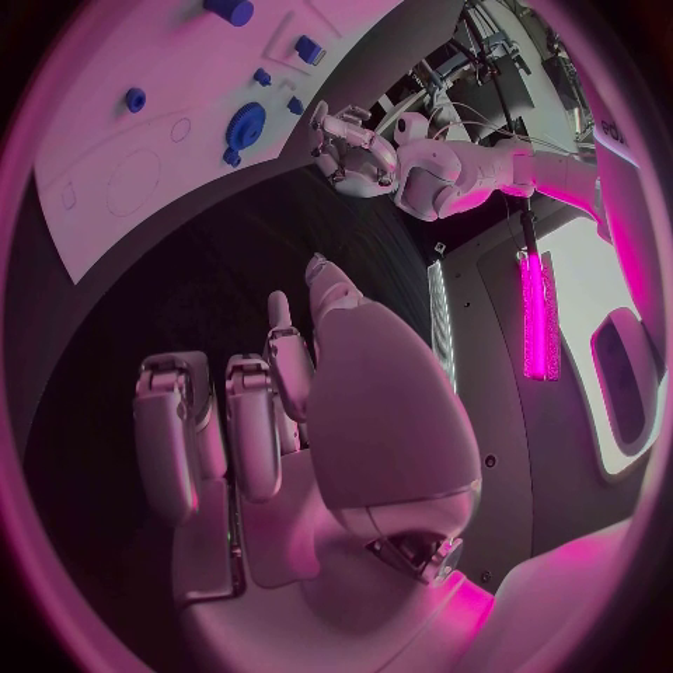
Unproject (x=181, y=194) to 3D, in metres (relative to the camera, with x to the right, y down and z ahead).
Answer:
(-0.203, -0.154, 0.176)

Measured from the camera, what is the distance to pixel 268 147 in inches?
10.80

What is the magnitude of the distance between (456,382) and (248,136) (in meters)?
1.746

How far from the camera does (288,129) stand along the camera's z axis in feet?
0.890

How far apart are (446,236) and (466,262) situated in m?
0.565

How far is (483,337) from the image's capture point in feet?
4.532

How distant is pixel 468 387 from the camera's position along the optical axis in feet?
4.167

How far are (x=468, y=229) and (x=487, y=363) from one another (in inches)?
70.91

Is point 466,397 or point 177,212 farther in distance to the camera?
point 466,397

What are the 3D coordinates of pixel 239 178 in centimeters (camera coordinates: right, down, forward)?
(-18.6, -25.2, 29.7)

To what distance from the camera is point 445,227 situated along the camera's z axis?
7.650 feet

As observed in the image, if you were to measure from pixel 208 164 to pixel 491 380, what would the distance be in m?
1.771

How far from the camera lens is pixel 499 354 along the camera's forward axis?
3.885 ft

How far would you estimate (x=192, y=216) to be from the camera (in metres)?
0.244

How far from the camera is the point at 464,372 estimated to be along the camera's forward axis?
1.368m

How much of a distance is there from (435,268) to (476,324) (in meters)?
1.239

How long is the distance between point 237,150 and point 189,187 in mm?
78

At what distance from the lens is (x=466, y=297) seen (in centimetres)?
175.5

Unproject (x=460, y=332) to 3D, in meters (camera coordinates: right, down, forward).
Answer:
(1.260, -0.030, 1.604)
